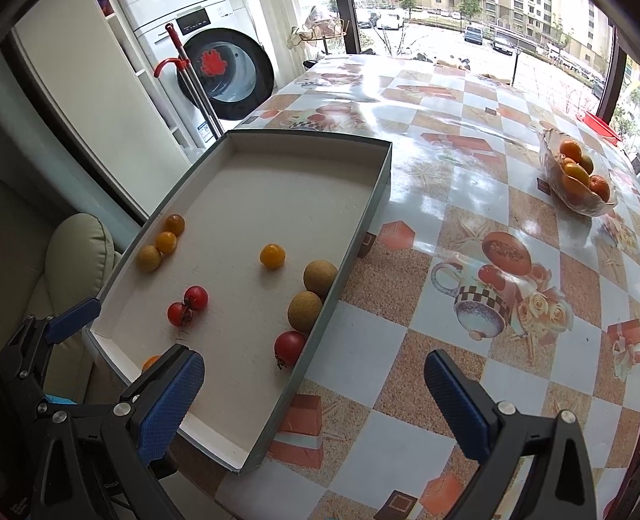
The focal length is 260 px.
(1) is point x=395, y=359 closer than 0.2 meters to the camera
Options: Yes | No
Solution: Yes
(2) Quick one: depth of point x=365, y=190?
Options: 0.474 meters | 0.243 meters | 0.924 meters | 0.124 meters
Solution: 0.243 meters
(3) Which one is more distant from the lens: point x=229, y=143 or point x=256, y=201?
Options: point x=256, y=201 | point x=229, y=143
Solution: point x=229, y=143
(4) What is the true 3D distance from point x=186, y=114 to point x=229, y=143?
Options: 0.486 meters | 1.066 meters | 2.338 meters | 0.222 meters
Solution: 1.066 meters
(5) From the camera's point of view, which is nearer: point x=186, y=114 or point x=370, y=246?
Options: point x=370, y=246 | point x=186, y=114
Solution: point x=370, y=246
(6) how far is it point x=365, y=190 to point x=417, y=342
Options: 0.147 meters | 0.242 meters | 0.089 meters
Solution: 0.147 meters
